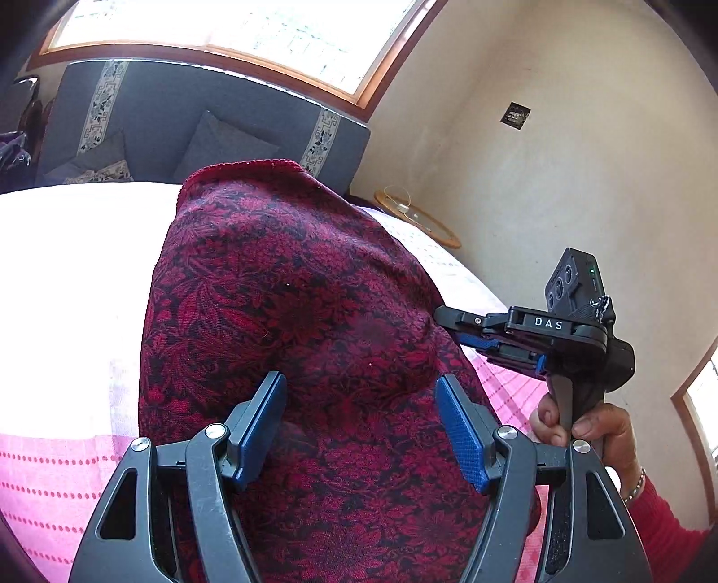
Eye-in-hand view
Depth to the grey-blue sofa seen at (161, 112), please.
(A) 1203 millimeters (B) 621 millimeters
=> B
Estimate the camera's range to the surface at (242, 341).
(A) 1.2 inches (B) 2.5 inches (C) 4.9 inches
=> C
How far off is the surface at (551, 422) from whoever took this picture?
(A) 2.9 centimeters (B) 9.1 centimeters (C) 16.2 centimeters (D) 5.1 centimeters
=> C
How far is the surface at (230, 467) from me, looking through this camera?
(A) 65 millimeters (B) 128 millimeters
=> A
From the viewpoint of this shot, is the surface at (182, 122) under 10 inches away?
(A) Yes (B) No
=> B
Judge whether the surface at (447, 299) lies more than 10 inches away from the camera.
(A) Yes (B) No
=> A
